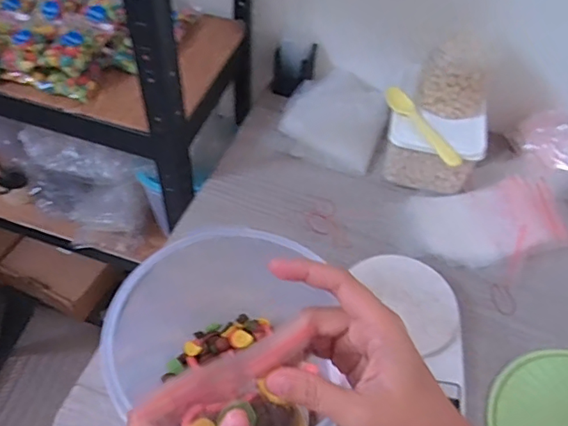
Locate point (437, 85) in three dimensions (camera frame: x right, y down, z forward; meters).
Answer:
(0.212, -0.176, 0.728)

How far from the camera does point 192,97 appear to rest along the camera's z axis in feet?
2.767

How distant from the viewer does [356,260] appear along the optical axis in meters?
0.696

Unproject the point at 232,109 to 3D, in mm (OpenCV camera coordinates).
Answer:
(-103, -205, 1017)

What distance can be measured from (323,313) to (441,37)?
60.0 cm

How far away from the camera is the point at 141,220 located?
1.020m

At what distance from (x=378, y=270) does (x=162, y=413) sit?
0.423 m

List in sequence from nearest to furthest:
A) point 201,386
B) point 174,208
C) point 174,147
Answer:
point 201,386 → point 174,147 → point 174,208

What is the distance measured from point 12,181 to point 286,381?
1.032m

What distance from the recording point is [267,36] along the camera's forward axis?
3.002 ft

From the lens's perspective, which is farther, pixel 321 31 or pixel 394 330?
pixel 321 31

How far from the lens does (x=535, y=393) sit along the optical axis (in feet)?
1.892

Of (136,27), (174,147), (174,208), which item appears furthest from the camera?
(174,208)

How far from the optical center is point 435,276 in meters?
0.634

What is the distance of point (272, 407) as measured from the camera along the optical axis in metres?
0.258

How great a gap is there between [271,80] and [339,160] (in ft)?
0.786

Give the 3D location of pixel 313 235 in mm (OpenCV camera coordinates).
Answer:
(41, 33, 717)

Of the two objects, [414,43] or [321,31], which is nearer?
[414,43]

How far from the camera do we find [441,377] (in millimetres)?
563

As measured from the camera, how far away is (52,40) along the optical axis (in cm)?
74.0

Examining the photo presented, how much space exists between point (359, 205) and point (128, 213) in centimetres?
48.0

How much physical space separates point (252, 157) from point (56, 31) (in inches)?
13.54

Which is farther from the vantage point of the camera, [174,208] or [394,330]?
[174,208]
